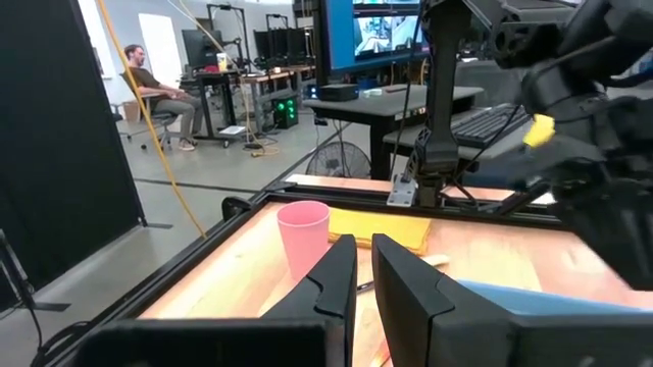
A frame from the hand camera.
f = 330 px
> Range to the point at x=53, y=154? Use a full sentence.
The point at x=53, y=154 sits 1.936 m from the camera.
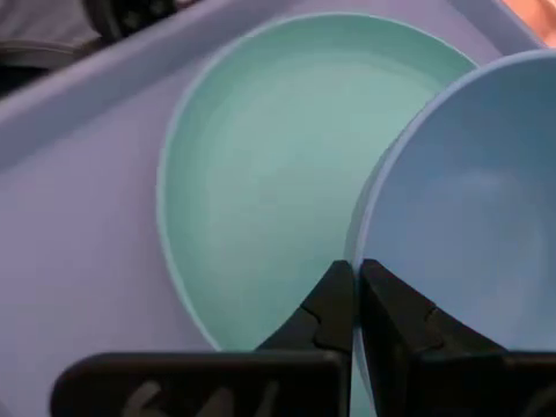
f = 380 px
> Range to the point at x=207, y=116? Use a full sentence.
The point at x=207, y=116 sits 0.240 m from the camera.
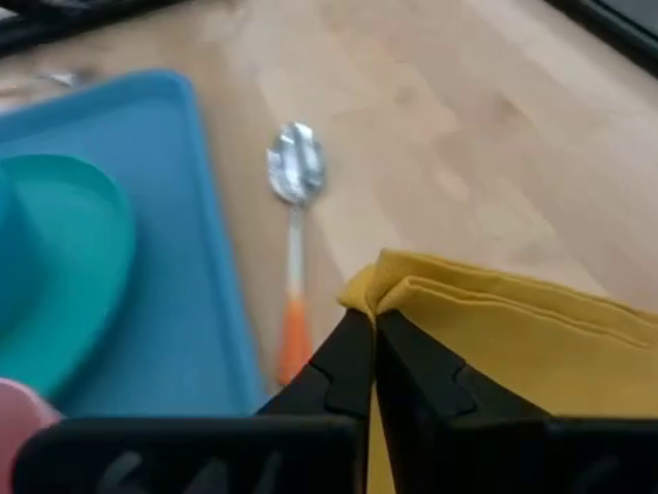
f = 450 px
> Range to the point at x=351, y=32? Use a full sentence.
The point at x=351, y=32 sits 0.467 m from the camera.
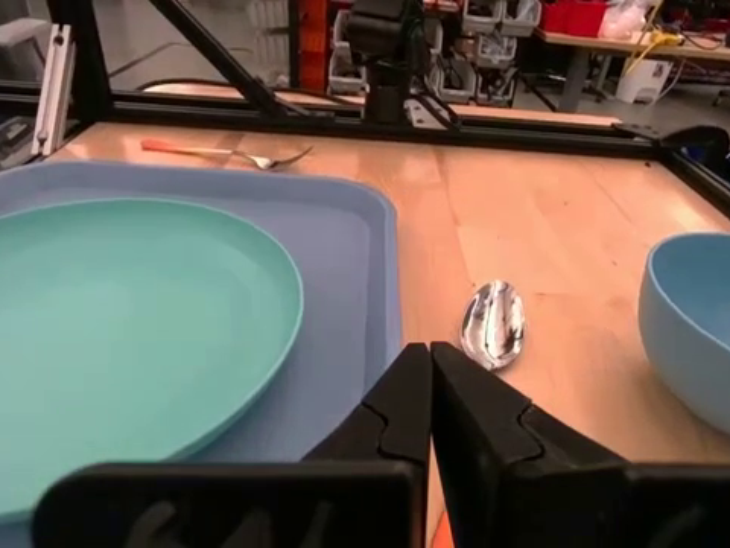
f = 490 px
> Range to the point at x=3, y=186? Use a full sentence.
The point at x=3, y=186 sits 0.423 m from the camera.
